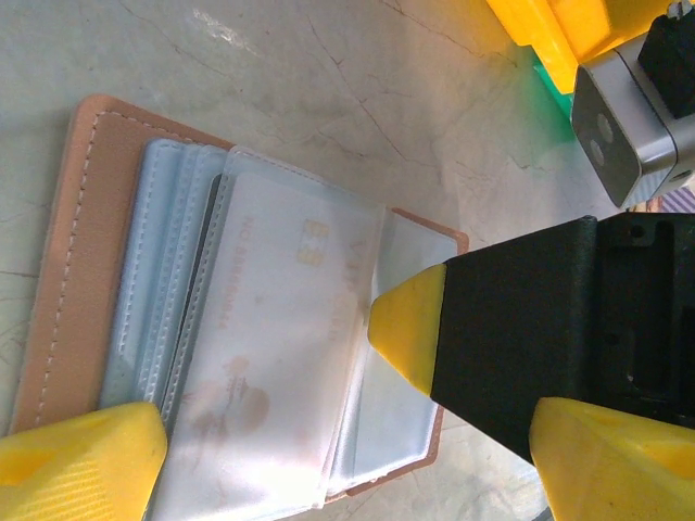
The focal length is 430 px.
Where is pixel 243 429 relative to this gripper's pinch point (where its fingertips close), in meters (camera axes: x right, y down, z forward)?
(-0.025, 0.006, 0.012)

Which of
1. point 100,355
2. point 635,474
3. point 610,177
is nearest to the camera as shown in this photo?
point 635,474

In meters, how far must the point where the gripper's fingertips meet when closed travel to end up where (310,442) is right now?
0.034

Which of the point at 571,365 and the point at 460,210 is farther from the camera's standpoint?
the point at 460,210

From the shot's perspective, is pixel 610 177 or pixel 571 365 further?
pixel 610 177

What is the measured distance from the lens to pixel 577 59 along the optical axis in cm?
17.7

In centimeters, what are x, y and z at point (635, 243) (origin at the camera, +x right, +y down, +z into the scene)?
(6.8, -0.4, 9.7)

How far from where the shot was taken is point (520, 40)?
0.191m

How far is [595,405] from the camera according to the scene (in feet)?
0.279

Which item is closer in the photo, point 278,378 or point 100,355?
point 100,355

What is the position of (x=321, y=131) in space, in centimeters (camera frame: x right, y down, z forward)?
(-0.6, -3.9, 12.9)

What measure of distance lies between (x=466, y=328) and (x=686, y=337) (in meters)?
0.045

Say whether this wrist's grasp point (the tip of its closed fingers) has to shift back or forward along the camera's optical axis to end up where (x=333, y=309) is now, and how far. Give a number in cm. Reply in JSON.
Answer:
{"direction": "forward", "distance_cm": 3.1}

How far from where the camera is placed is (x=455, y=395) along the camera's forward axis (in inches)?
4.03

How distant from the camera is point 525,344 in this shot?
0.097m

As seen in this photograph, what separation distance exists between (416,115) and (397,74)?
17 millimetres

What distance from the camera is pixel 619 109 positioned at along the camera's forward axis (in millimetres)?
121

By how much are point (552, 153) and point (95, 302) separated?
0.267 m

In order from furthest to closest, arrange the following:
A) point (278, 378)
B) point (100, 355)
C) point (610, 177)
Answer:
point (610, 177) → point (278, 378) → point (100, 355)

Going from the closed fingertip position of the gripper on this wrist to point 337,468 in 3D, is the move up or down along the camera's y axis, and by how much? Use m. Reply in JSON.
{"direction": "down", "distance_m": 0.029}

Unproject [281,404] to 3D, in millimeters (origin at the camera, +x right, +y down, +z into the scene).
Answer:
(-16, 38, 113)

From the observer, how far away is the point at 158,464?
91mm

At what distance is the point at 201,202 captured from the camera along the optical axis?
0.304ft

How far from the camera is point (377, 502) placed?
0.563 ft

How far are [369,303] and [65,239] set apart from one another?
0.084 m

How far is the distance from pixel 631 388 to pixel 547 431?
0.022 meters

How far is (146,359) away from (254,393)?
0.028 metres
